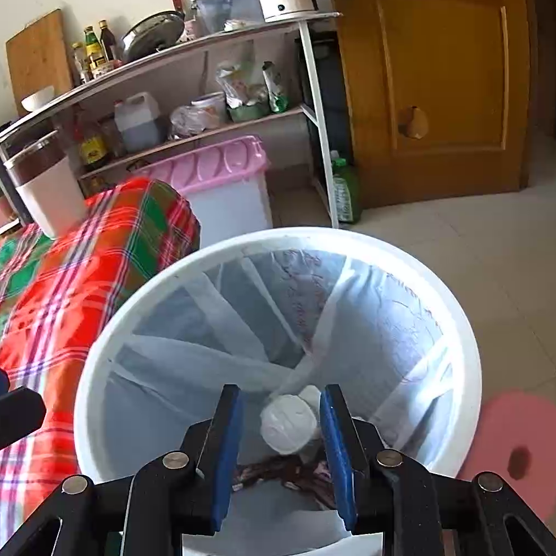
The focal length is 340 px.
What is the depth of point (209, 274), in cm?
26.8
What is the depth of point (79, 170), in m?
1.076
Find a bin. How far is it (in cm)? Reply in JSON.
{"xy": [467, 338], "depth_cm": 15.8}
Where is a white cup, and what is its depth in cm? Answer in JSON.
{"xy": [287, 426], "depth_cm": 25.4}
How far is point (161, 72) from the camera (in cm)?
98.8
